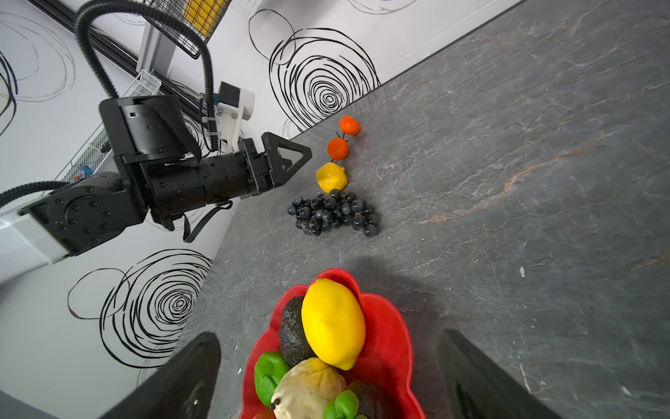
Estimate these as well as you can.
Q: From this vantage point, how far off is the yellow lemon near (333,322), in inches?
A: 9.4 in
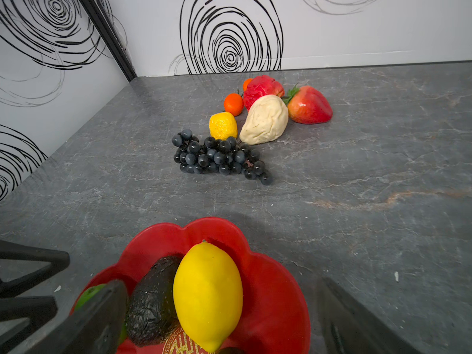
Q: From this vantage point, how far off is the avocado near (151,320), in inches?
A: 7.4 in
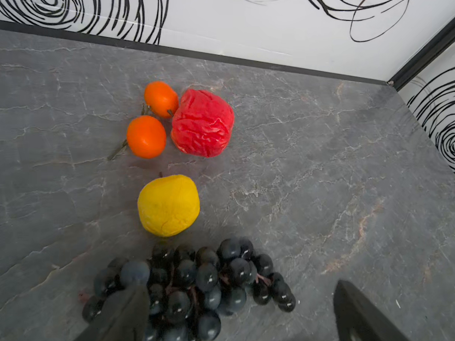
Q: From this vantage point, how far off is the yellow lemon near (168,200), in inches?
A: 8.5 in
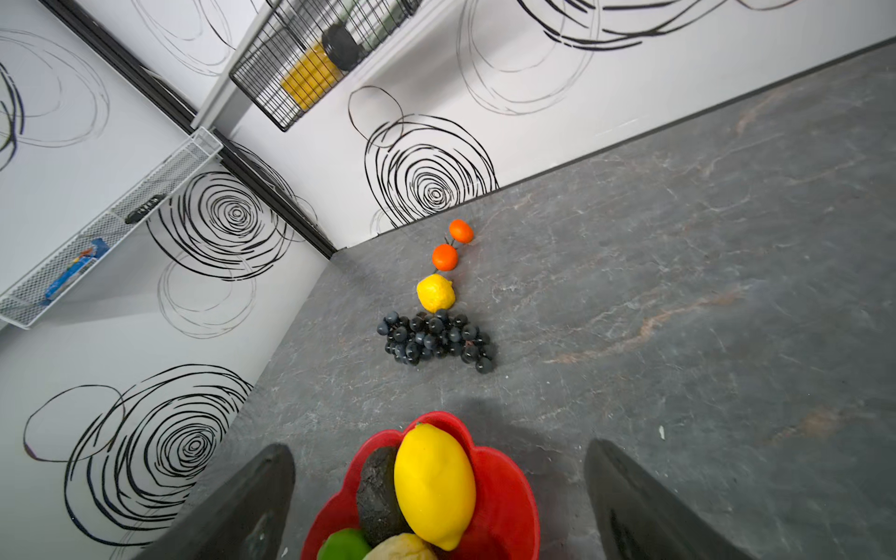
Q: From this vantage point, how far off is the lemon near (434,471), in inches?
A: 10.1 in
